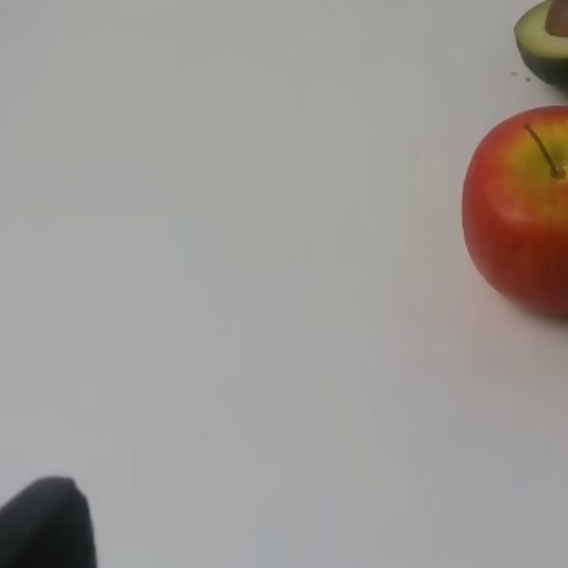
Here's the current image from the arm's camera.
Q: quick check: the apple at x=560, y=210 left or right of the tool tip
A: right
Q: Question for the scene: gripper goes 46 centimeters ahead in its facing direction — is the apple at x=560, y=210 still beyond it?
A: no
